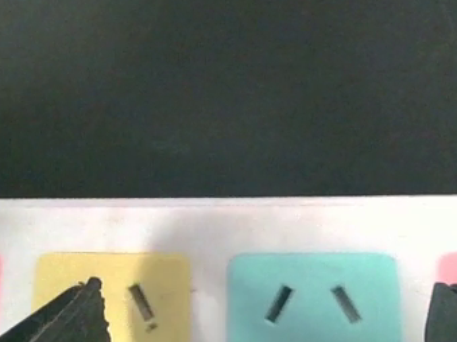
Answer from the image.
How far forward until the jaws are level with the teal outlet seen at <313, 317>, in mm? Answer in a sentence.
Along where the gripper points, the separation between its tips and the teal outlet seen at <313, 317> is 8 mm.

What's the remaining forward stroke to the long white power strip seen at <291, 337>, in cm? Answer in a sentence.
The long white power strip seen at <291, 337> lies ahead of the gripper tips, along the gripper axis, by 0.5 cm.

